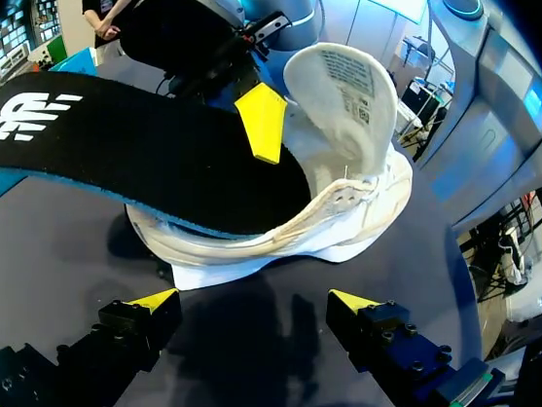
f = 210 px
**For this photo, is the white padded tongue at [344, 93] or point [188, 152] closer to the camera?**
point [188, 152]

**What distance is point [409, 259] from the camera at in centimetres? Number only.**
20.8

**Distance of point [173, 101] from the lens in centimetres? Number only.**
7.8

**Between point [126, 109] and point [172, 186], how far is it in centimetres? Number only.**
3.7

